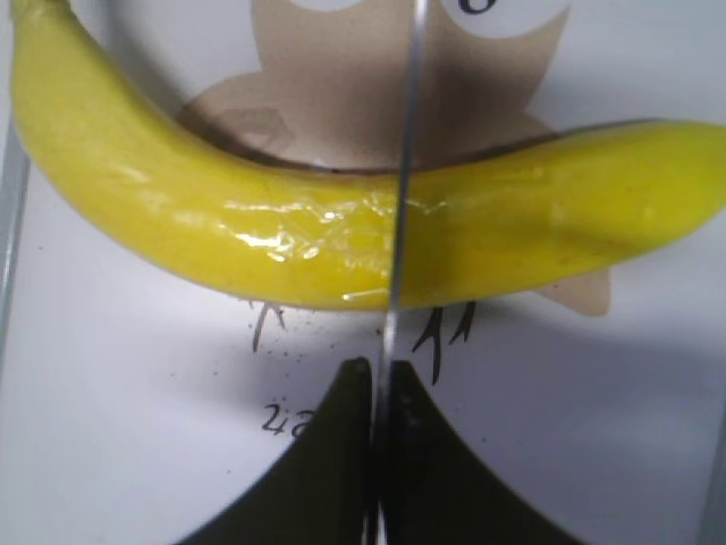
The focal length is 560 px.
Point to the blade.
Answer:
(403, 172)

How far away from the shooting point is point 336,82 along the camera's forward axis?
0.553 feet

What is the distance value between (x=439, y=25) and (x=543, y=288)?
0.08m

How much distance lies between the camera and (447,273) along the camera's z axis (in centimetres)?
13.3

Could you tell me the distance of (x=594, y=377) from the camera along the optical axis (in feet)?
0.54

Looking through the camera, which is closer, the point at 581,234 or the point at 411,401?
the point at 411,401

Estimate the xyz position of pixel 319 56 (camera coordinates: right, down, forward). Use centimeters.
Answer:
(-1.3, -5.9, 16.9)

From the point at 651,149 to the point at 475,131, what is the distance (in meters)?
0.05

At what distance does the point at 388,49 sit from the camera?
16.7 centimetres

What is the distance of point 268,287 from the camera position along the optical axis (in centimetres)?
13.5

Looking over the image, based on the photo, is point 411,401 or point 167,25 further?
point 167,25

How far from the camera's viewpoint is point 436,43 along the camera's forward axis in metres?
0.17

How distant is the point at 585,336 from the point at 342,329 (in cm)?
7.2

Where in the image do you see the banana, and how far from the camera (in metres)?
(227, 217), 0.131 metres

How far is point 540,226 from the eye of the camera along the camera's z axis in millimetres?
129

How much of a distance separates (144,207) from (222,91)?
0.06 metres

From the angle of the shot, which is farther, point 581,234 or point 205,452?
point 205,452

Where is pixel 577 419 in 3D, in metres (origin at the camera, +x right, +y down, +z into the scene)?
(0.063, 0.048, 0.165)

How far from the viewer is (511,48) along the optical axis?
164 millimetres
